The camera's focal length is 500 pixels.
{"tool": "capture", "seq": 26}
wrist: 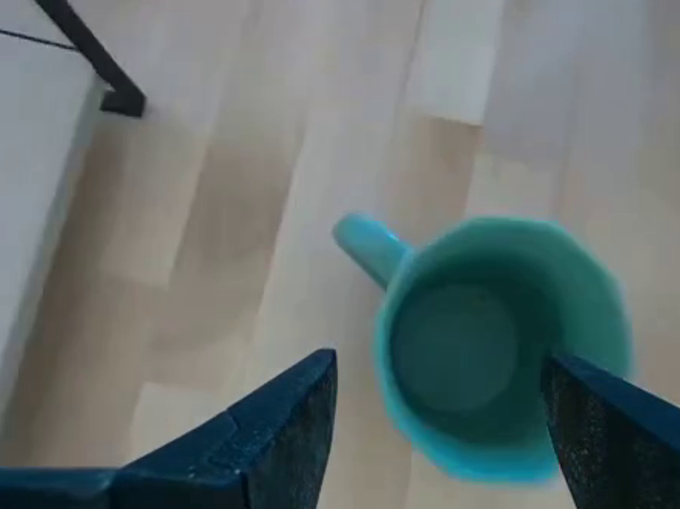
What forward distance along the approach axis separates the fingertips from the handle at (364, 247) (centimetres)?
7.9

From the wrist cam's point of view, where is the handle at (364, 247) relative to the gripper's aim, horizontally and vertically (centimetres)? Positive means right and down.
(-2.0, -0.4)

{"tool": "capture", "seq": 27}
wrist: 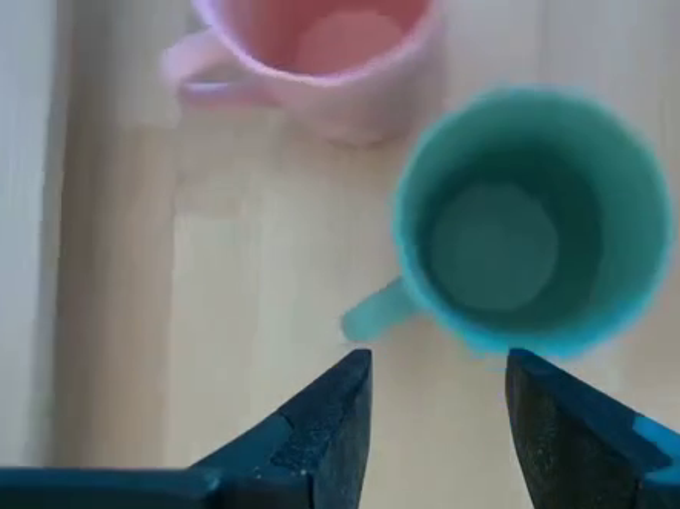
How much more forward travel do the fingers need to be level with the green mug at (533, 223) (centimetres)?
14.6

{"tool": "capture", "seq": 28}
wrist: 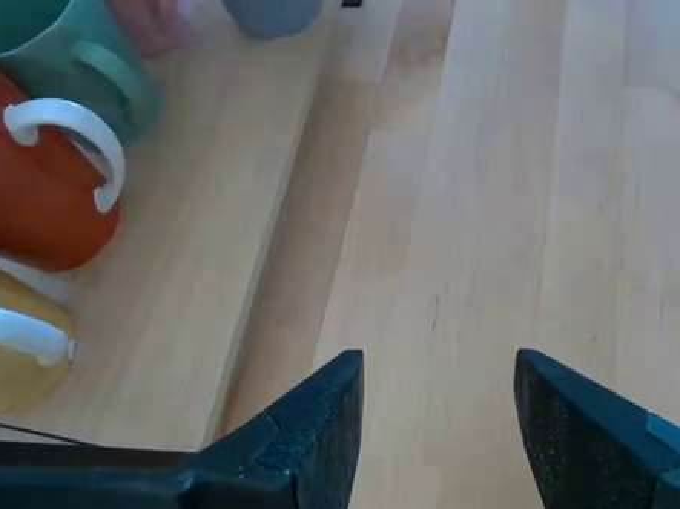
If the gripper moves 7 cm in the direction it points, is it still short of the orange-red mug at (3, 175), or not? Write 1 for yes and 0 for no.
1

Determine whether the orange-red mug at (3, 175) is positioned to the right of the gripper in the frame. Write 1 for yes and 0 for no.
0

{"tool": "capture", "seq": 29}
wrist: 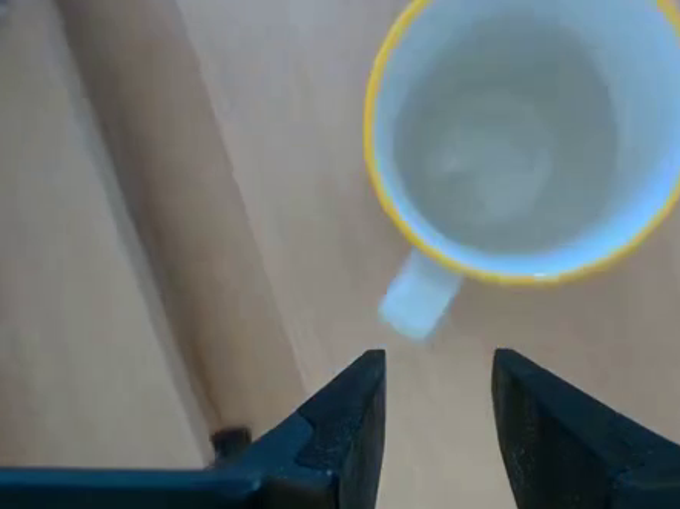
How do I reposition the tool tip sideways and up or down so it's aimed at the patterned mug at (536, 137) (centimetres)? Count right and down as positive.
(5.5, -4.0)

